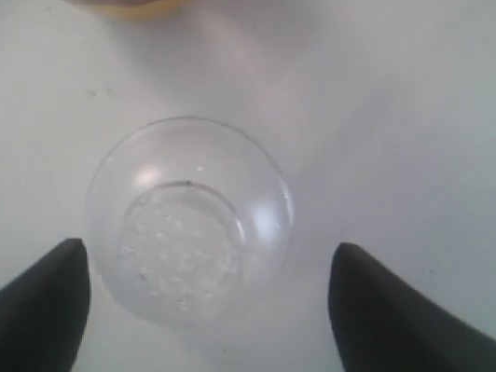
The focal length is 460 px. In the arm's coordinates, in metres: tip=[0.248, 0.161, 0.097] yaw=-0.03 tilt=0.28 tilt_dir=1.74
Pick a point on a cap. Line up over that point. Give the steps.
Cap: pixel (190, 221)
Going straight down, the gripper lands at: (215, 223)
Offset right in the image ≈ -0.011 m
Offset up in the image ≈ 0.001 m
Image right, in the arm's axes = (cos(yaw), sin(yaw)) = (cos(-0.03), sin(-0.03)) = (1.000, -0.030)
Image up, in the arm's axes = (-sin(yaw), cos(yaw)) = (0.030, 1.000)
Move = offset right × image right + offset up × image up = -0.011 × (1.000, -0.030) + 0.001 × (0.030, 1.000) = (-0.011, 0.001) m
Target = tip + move = (0.248, 0.161) + (-0.011, 0.001) = (0.237, 0.162) m
Distance to move = √((-0.011)² + 0.001²) = 0.011 m
Lined up before moving (within 0.02 m)? 0.011 < 0.02, so yes
